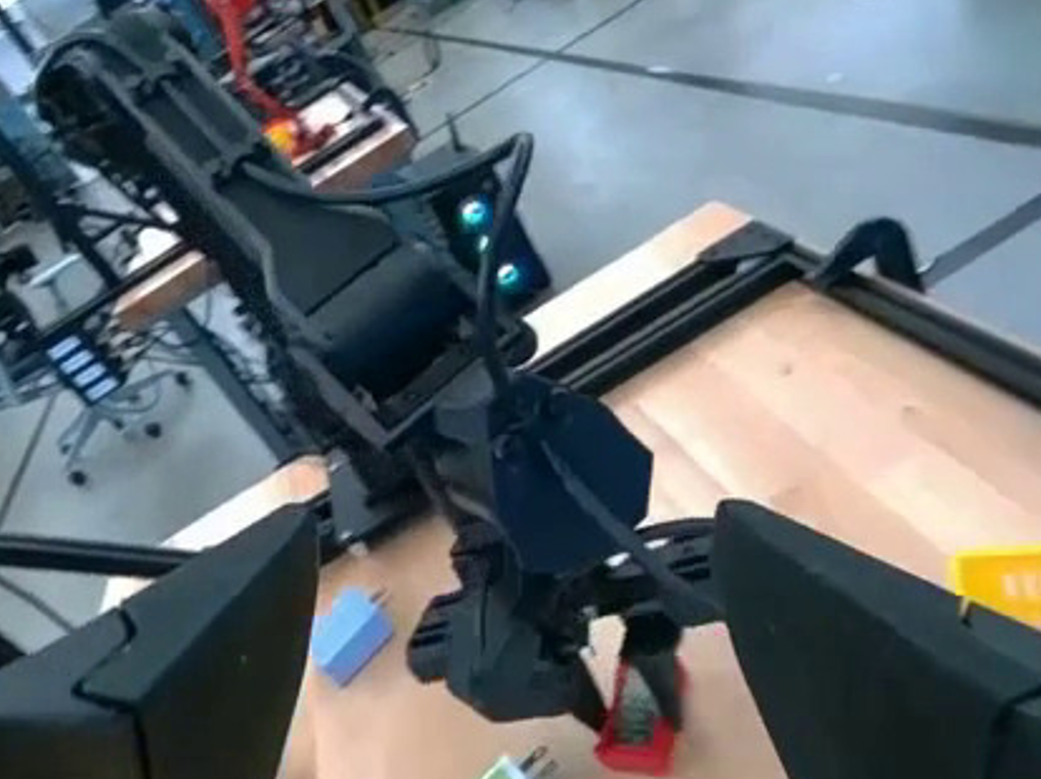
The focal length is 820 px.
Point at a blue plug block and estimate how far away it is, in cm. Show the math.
Pixel: (355, 629)
Edges: (319, 668), (376, 601)
Span in pixels = √((376 - 319)² + (668 - 601)²) = 88 px
True span ≈ 5.8 cm
Distance = focal length × true span / span in pixels = 820 × 5.8 / 88 = 54.0 cm
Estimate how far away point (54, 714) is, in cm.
5.6
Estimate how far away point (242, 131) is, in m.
0.374
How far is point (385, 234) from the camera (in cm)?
35.2
